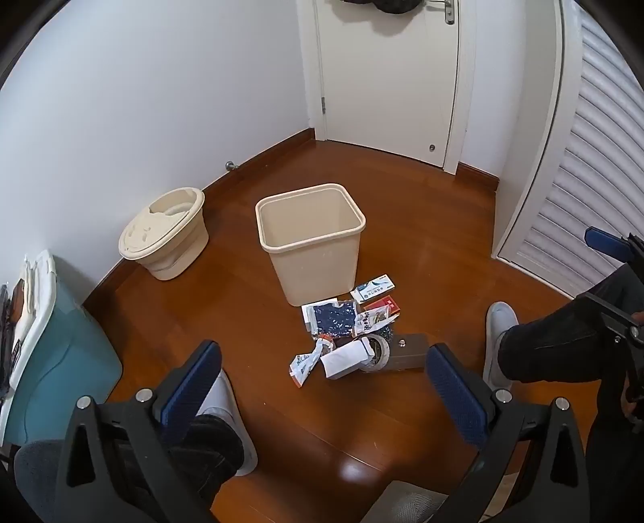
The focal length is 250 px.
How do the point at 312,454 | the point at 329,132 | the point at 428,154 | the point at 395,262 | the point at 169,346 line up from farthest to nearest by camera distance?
the point at 329,132 → the point at 428,154 → the point at 395,262 → the point at 169,346 → the point at 312,454

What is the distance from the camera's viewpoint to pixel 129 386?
54.4 centimetres

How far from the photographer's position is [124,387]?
53.9 cm

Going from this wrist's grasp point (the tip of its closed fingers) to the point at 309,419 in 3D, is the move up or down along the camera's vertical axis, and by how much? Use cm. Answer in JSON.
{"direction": "down", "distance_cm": 31.3}

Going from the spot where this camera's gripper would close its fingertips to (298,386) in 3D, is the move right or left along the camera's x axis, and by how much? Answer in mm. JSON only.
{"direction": "left", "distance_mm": 51}

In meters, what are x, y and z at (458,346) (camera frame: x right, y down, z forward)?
(0.395, 0.209, 0.600)

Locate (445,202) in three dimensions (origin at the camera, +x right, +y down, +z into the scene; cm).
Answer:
(61.2, -34.1, 105.4)

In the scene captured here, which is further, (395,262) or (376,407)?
(395,262)

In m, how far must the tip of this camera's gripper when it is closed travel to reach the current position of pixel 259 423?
0.522

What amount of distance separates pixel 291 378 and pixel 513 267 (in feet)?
3.024

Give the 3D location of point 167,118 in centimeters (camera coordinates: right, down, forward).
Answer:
(-62.0, -63.0, 72.0)

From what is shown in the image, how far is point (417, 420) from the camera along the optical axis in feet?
1.595

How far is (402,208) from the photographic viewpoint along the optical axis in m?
1.017

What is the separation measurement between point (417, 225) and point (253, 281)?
0.674 metres

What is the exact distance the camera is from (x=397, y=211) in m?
1.005

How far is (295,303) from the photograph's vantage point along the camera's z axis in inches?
28.02

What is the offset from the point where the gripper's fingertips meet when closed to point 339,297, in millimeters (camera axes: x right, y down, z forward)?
(61, 38, 606)

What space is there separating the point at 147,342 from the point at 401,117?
1701mm

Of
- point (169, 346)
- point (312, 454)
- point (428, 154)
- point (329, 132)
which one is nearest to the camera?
point (312, 454)

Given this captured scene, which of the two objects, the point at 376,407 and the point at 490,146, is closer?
the point at 376,407

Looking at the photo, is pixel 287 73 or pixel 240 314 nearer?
pixel 240 314

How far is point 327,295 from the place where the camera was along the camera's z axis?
720 millimetres

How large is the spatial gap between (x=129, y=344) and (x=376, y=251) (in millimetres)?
948

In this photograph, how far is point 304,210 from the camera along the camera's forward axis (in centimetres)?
68.3

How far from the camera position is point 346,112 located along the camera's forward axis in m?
1.392

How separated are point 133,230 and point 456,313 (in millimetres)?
1173

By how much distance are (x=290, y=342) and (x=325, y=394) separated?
17.3 centimetres
